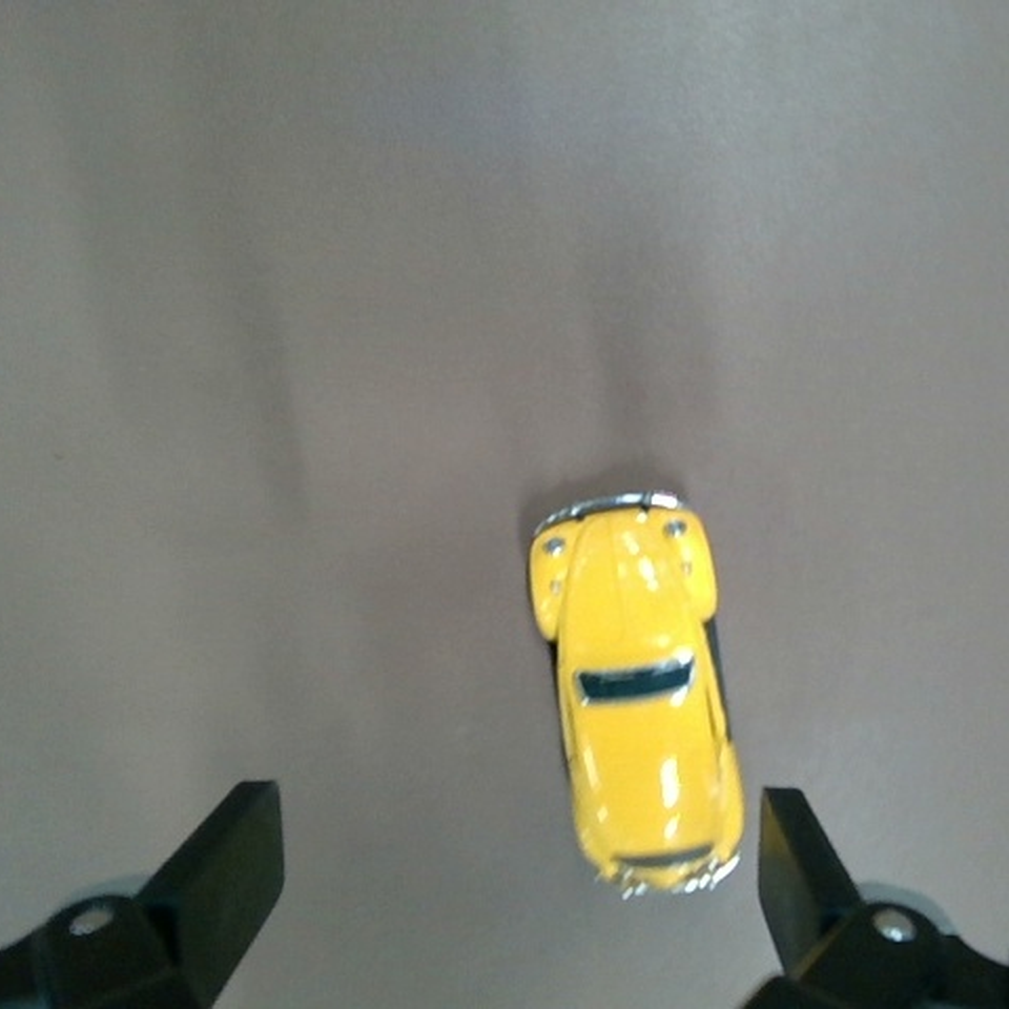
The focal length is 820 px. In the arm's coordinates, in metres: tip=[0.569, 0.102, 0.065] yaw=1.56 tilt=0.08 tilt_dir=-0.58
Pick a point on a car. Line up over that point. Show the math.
Car: at (633, 694)
Where the gripper would land: (550, 676)
Gap right in the picture ≈ 0.022 m
Gap up in the picture ≈ 0.009 m (measured in the arm's xy plane; from this camera angle, the point appears below the landing spot)
Picture right, in the arm's axes = (cos(yaw), sin(yaw)) = (cos(1.56), sin(1.56)) = (0.011, 1.000)
Picture up, in the arm's axes = (-sin(yaw), cos(yaw)) = (-1.000, 0.011)
Move = gap right · picture right + gap up · picture up = 0.022 · (0.011, 1.000) + 0.009 · (-1.000, 0.011) = (-0.009, 0.022) m
Target = tip + move = (0.569, 0.102) + (-0.009, 0.022) = (0.560, 0.124) m
Distance to move = √((-0.009)² + 0.022²) = 0.024 m
Lined up before moving (within 0.02 m)? 0.024 ≥ 0.02, so no
